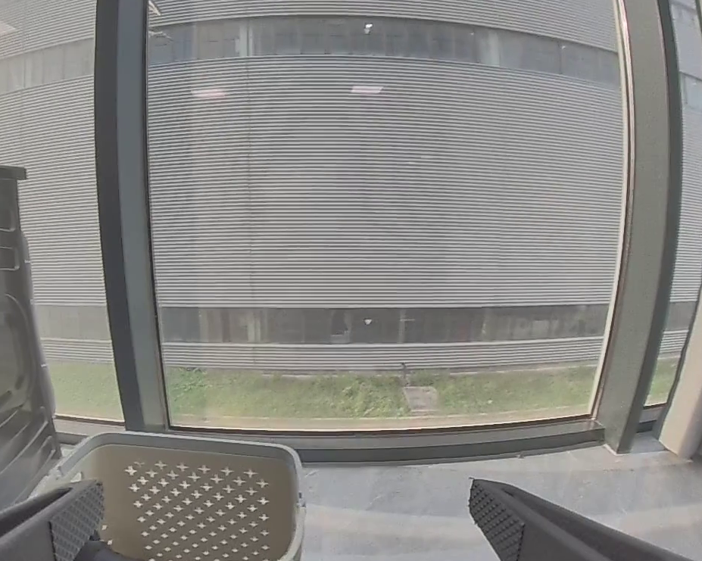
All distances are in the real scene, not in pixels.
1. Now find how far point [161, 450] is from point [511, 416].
roughly 42.7 in
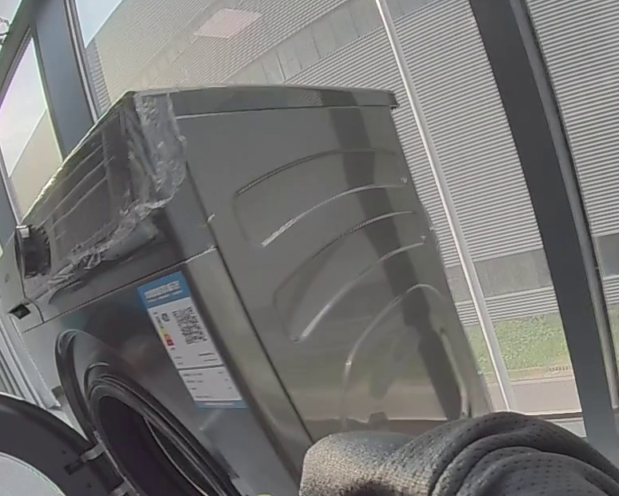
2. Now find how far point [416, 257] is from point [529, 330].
roughly 18.4 in
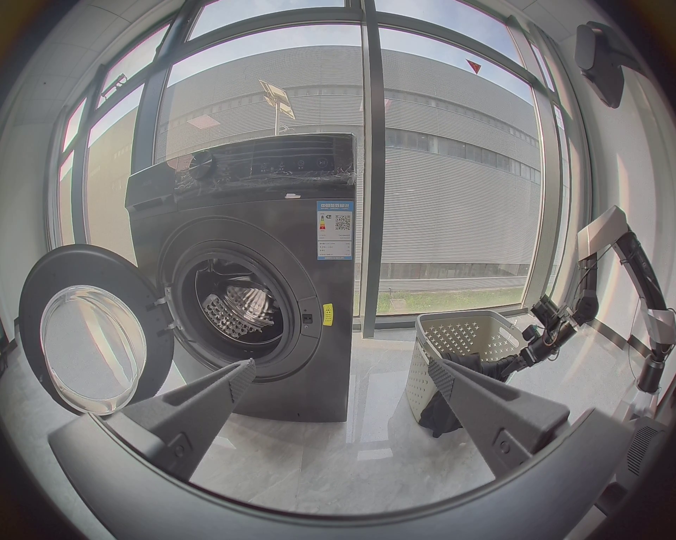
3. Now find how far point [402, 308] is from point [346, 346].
roughly 32.9 in
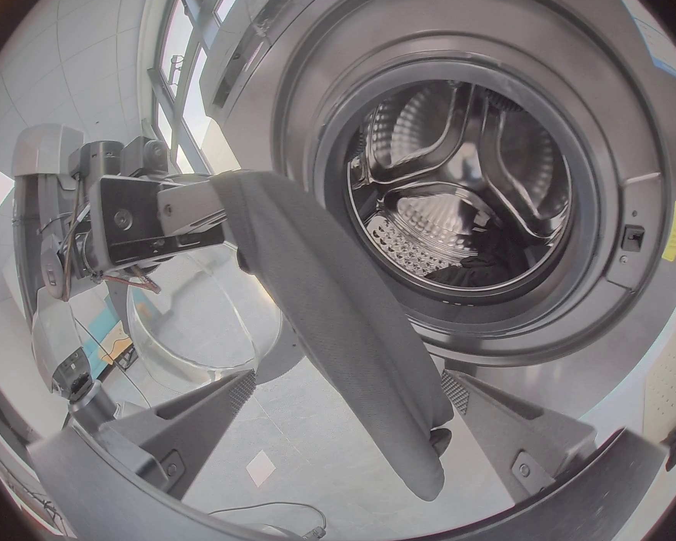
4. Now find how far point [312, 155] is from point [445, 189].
roughly 13.2 in
